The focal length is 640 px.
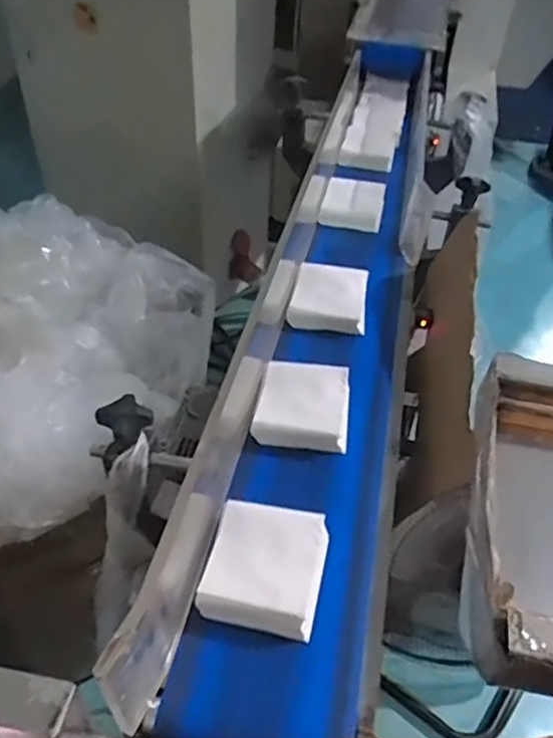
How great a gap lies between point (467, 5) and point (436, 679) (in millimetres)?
2014

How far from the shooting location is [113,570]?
68.0cm

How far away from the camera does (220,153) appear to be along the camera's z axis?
179.7 cm

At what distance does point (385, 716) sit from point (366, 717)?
0.943m

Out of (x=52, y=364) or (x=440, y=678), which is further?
(x=440, y=678)

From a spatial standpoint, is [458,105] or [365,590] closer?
[365,590]

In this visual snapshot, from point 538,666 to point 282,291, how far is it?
0.505m

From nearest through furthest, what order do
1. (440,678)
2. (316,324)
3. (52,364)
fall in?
(316,324) → (52,364) → (440,678)

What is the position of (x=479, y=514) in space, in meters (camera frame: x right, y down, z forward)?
(0.159, 0.114, 0.500)

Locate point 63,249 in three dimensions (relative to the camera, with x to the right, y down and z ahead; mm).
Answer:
(-330, -185, 1004)

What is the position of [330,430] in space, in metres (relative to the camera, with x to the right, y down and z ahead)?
(0.053, 0.060, 0.629)

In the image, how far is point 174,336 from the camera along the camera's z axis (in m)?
1.036

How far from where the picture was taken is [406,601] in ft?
4.723

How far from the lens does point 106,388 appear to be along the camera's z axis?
939 millimetres

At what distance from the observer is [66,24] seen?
1.720 metres

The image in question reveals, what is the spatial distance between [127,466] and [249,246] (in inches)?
60.04

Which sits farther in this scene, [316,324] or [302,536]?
[316,324]

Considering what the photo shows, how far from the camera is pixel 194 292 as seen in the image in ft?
3.605

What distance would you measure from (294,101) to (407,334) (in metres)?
0.552

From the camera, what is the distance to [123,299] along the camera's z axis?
1.056m

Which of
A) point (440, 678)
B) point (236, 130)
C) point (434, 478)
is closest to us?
point (434, 478)

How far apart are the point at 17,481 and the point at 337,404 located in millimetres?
433

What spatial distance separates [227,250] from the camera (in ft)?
6.527
